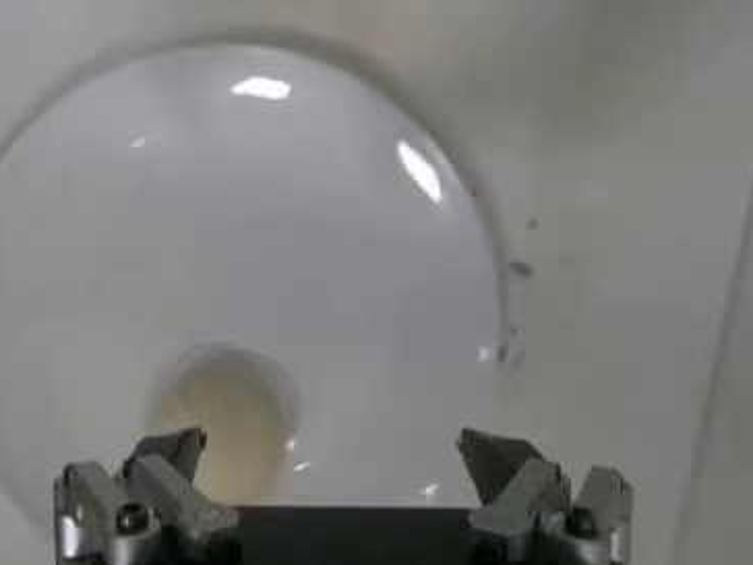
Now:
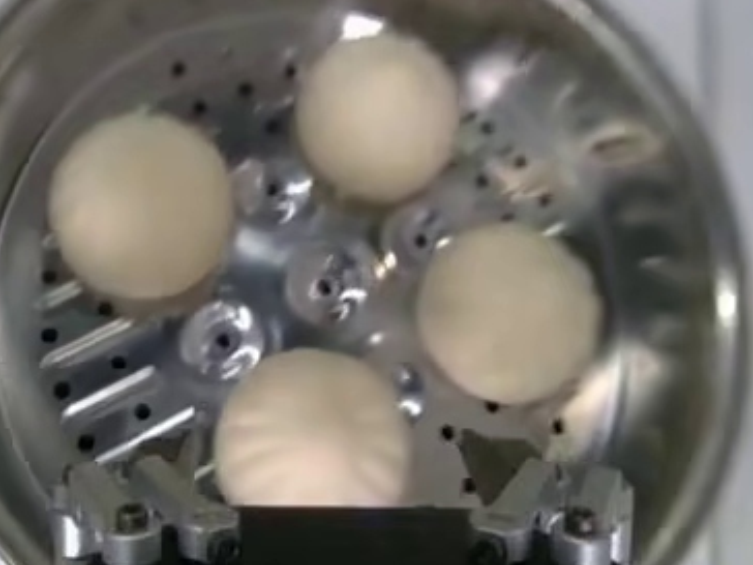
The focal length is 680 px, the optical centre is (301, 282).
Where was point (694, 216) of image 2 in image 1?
out of view
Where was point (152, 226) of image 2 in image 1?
out of view
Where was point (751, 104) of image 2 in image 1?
out of view
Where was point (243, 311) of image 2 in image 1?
out of view
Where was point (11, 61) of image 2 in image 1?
out of view
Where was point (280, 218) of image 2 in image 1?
out of view
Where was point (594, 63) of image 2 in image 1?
out of view
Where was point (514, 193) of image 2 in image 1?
out of view
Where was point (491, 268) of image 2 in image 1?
out of view
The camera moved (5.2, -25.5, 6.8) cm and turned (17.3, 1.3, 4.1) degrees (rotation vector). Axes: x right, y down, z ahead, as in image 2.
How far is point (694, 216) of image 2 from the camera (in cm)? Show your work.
Match in image 1: out of view, so can't triangulate
Depth by eye ≈ 25.8 cm
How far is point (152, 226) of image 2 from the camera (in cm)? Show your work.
Match in image 1: out of view, so can't triangulate
Depth by eye ≈ 25.3 cm
